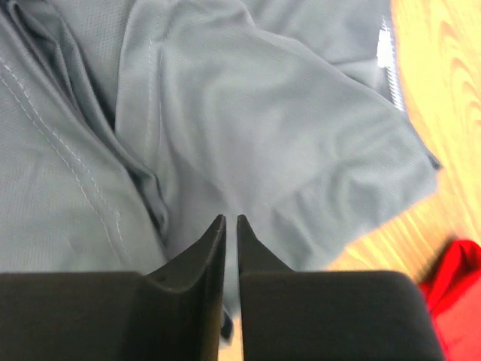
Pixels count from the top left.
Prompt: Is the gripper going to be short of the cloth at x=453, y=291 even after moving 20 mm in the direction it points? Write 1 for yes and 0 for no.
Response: 0

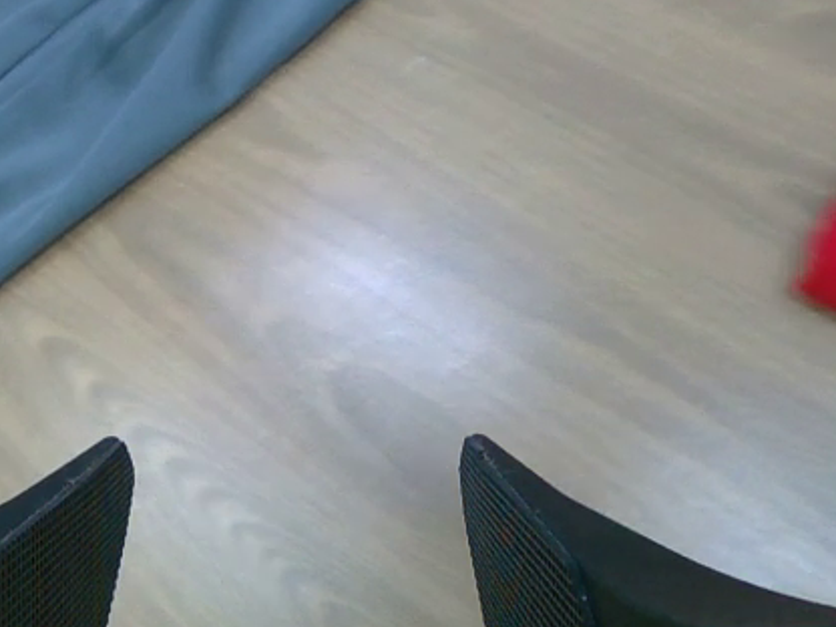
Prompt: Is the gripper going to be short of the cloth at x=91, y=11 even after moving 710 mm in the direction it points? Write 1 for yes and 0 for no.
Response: 0

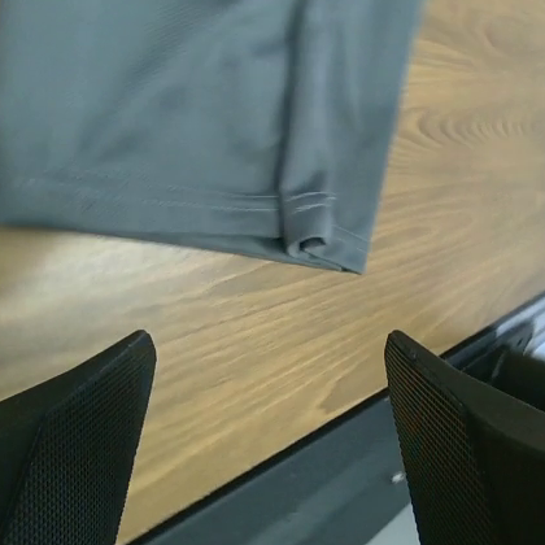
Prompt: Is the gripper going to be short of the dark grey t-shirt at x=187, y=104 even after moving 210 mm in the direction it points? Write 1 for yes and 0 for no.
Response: 0

